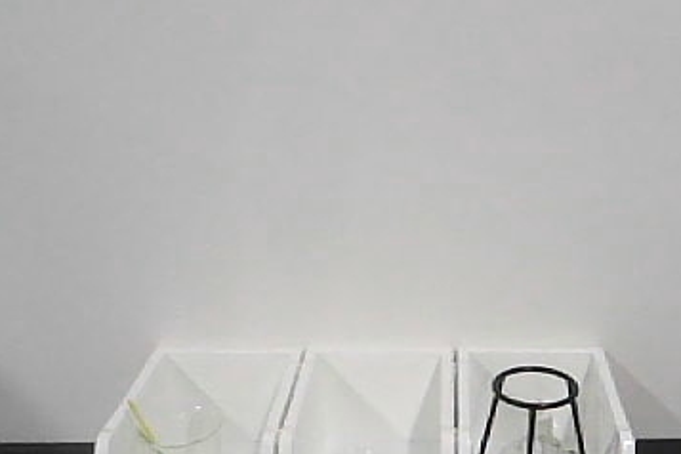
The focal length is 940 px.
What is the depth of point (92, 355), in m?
1.00
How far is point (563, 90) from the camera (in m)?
0.88
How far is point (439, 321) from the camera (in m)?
0.98
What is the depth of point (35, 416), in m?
1.03
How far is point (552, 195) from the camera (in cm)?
92.4
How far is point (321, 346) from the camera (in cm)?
98.5
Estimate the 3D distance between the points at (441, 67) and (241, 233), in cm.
25.5
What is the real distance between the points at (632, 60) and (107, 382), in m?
0.63
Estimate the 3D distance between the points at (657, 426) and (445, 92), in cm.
42.2
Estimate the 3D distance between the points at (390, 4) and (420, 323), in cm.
31.2
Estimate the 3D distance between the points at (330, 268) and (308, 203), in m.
0.07
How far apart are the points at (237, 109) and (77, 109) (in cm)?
15.6
